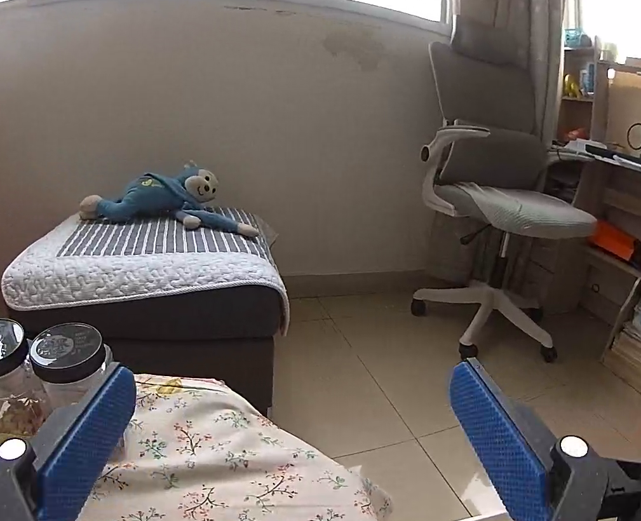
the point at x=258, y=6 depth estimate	104.6 centimeters
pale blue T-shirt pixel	Can't see any pale blue T-shirt
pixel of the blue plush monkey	x=168, y=199
